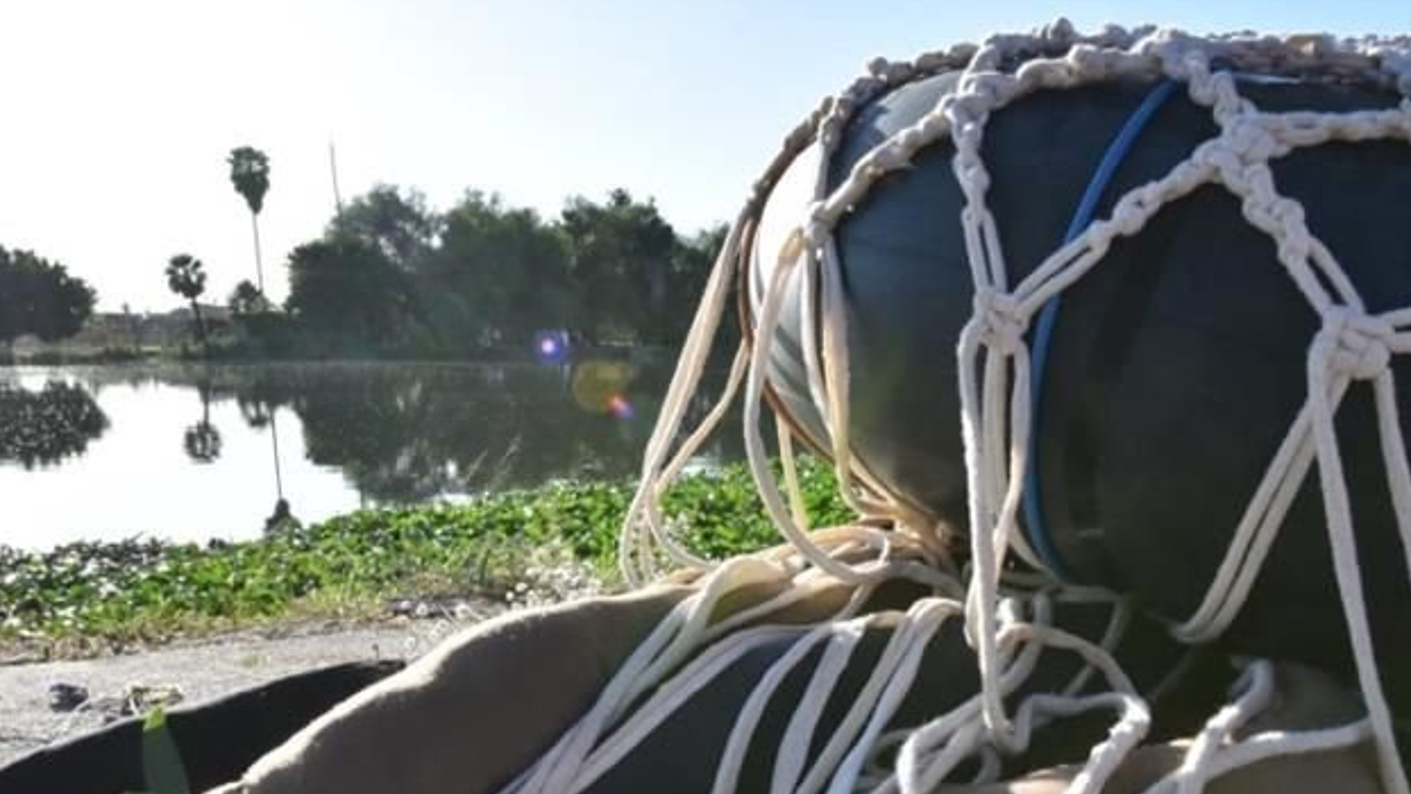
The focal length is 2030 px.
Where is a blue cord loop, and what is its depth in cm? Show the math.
Pixel: (1055, 311)
Edge pixels: (1033, 547), (1164, 80)
Size in the image = √((1164 - 1033)² + (547 - 80)²) = 485 px
Physical size ≈ 30.8 cm
Distance from the camera = focal length × physical size / size in the image = 2030 × 30.8 / 485 = 128.9 cm
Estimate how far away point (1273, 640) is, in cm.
128.2
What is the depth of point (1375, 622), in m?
1.269
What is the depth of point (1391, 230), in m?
1.264
